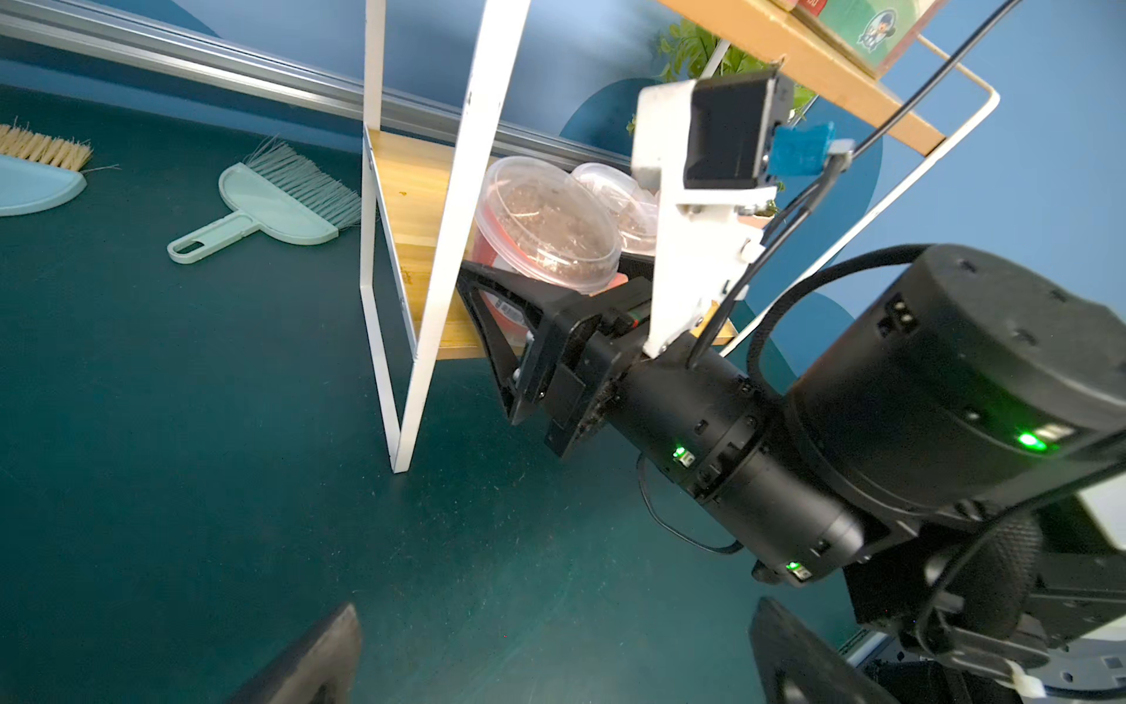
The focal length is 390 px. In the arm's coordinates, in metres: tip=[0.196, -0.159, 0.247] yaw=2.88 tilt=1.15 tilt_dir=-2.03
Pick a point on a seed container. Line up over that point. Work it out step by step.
Seed container: at (546, 221)
Spot straight below the gripper: (416, 659)
Error right in the image ≈ -0.003 m
Error up in the image ≈ 0.153 m
Image right, in the arm's axes = (cos(yaw), sin(yaw)) = (cos(2.88), sin(2.88)) = (-0.966, 0.259)
Image up, in the arm's axes = (-sin(yaw), cos(yaw)) = (-0.259, -0.966)
Move = error right × image right + error up × image up = -0.003 × (-0.966, 0.259) + 0.153 × (-0.259, -0.966) = (-0.037, -0.149) m
New position = tip + move = (0.196, -0.159) + (-0.037, -0.149) = (0.159, -0.308) m
Length of the move = √((-0.037)² + (-0.149)²) = 0.154 m
Lined up before the move (within 0.02 m)? 0.154 ≥ 0.02, so no
